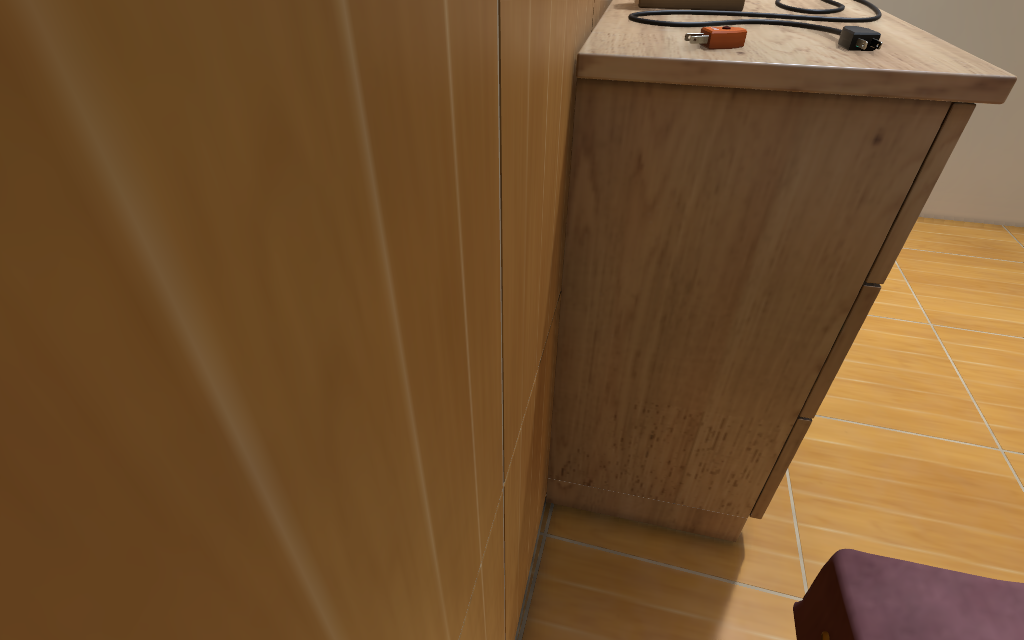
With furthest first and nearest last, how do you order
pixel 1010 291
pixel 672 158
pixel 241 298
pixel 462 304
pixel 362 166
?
pixel 1010 291 → pixel 672 158 → pixel 462 304 → pixel 362 166 → pixel 241 298

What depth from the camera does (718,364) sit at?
2.189 ft

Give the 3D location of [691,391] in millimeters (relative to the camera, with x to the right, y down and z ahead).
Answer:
(237, 95, 704)

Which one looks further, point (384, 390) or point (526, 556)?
point (526, 556)

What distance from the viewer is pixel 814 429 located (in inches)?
41.90

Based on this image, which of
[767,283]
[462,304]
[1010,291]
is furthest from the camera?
[1010,291]

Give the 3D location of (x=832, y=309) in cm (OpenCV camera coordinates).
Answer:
(35.3, -1.2, 58.6)

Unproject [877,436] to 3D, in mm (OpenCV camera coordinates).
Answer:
(722, 230, 1051)

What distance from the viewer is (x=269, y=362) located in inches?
4.32

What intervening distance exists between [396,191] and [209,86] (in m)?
0.074

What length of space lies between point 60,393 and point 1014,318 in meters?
1.855

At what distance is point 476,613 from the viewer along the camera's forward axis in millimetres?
405

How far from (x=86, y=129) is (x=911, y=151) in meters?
0.594

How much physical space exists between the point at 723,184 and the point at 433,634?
467 mm

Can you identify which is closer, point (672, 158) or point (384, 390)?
point (384, 390)

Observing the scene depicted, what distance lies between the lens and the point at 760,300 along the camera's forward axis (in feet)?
1.969

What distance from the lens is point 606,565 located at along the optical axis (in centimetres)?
84.3

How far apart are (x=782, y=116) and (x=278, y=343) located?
0.512 metres

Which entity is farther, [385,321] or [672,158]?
[672,158]

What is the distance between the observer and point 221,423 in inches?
3.87

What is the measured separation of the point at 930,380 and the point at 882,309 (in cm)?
26.5

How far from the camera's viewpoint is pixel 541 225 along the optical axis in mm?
439

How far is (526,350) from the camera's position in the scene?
0.459m
